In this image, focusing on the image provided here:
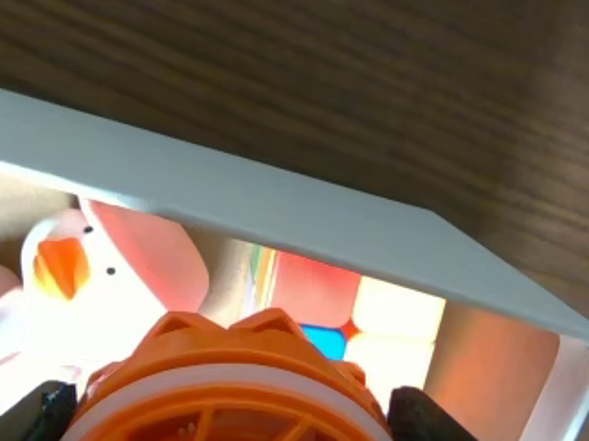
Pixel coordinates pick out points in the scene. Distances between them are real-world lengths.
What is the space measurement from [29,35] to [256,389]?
0.160 meters

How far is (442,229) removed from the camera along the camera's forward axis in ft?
0.606

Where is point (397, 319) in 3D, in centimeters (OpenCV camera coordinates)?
(2.8, 2.7, 16.6)

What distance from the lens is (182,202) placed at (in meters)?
0.104

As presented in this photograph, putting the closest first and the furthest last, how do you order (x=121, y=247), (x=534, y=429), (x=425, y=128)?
(x=534, y=429), (x=121, y=247), (x=425, y=128)

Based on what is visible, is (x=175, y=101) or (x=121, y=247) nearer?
(x=121, y=247)

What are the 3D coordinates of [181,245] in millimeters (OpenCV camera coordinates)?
(-35, 8, 175)

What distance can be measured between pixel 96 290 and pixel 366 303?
7.5 cm

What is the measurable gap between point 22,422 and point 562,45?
20.1 cm

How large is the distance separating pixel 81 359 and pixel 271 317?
98 millimetres

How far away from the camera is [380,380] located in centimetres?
17.3

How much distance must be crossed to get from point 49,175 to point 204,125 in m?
0.104

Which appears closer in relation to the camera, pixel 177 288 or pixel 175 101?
pixel 177 288

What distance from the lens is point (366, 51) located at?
198 millimetres

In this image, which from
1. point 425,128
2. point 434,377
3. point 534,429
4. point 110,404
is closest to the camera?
point 110,404

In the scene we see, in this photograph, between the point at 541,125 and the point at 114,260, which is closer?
the point at 114,260

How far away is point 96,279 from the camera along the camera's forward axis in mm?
158

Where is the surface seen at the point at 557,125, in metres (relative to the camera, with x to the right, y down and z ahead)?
(0.090, -0.033, 0.213)

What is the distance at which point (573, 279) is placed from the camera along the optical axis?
0.750ft

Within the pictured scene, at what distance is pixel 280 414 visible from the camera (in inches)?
2.87

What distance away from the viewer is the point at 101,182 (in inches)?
4.00

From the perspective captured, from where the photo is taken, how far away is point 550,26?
0.204 meters

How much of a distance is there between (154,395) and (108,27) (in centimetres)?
14.9
